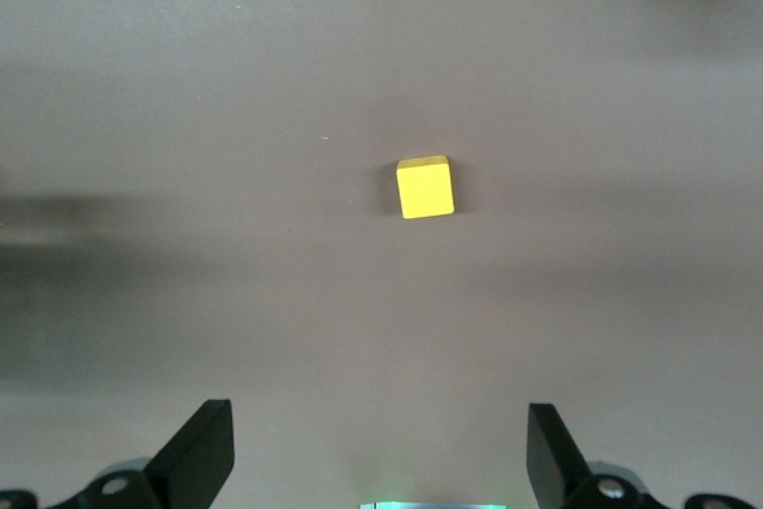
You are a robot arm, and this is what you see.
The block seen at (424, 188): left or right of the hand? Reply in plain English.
To line up with the block seen at (424, 188), the gripper must shift right.
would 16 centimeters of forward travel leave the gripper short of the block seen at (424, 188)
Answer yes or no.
Yes
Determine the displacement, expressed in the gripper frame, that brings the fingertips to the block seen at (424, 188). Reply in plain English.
The fingertips will meet the block seen at (424, 188) after a gripper-frame move of 2.0 centimeters to the right, 6.5 centimeters up and 31.9 centimeters forward.
